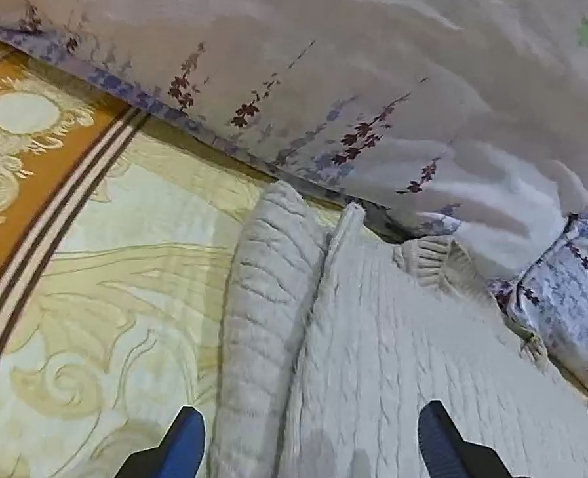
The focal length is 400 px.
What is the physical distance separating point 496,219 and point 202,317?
0.714ft

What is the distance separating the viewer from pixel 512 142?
0.780ft

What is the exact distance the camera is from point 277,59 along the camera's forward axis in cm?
18.6

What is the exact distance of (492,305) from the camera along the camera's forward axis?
334 mm

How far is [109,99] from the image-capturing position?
21.3 centimetres

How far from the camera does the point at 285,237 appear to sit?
0.183 m

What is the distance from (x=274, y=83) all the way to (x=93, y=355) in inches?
5.92

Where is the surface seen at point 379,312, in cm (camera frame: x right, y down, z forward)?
(4.6, 3.9, 21.2)

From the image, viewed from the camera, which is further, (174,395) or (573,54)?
(573,54)

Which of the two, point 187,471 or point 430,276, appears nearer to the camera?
point 187,471

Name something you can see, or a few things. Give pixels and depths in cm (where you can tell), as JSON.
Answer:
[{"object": "bed", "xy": [65, 301], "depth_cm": 13.0}, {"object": "sweater", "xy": [367, 439]}]

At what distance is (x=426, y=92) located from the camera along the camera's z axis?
20.3cm

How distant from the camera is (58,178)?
0.527 ft

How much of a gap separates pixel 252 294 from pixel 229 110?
0.109 metres

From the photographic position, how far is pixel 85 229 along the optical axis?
0.507 ft

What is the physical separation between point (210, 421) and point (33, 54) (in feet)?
0.775

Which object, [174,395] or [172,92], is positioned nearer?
[174,395]

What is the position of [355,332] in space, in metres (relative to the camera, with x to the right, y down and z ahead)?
(0.029, 0.044, 0.185)
